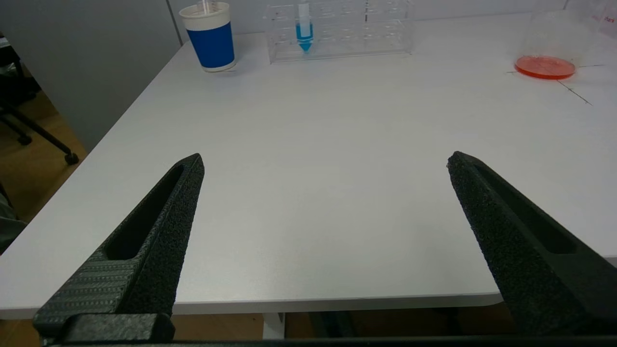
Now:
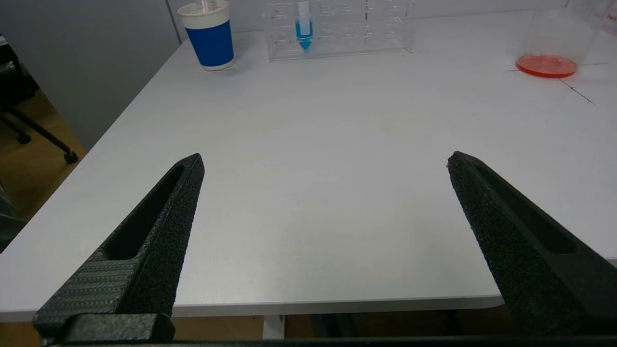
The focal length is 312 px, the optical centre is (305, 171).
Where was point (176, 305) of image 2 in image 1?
[177, 303]
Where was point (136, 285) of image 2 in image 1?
on the gripper
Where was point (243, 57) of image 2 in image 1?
[244, 58]
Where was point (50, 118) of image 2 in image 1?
[52, 119]
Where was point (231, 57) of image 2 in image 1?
[232, 58]
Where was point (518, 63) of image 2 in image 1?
[517, 65]
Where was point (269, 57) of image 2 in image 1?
[269, 59]
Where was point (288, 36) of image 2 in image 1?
[289, 38]
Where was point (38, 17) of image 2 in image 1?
[40, 19]
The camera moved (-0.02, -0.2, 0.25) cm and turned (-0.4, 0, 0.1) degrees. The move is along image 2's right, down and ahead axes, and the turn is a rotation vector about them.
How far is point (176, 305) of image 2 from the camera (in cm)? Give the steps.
Same point in image 1: (177, 303)
Lens distortion: small
Without the rotation = (177, 303) rotated by (0.4, 0, -0.1) degrees = (178, 301)
Shift in y = 301 - 305 = -4 px, too small to triangulate
Depth ~ 22.2 cm
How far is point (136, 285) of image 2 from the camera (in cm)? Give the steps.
Same point in image 1: it moves with the camera, so can't triangulate
Depth ~ 7.0 cm
